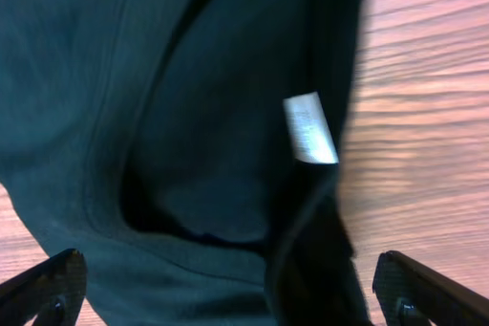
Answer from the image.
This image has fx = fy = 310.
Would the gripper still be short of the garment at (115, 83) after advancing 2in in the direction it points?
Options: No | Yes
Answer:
Yes
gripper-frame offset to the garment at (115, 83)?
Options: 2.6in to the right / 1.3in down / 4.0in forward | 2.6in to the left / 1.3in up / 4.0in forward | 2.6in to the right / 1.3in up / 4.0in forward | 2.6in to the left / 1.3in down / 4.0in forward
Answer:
2.6in to the left / 1.3in up / 4.0in forward
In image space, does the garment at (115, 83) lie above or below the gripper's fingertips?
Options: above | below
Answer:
above
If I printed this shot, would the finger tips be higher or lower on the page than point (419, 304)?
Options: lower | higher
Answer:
higher
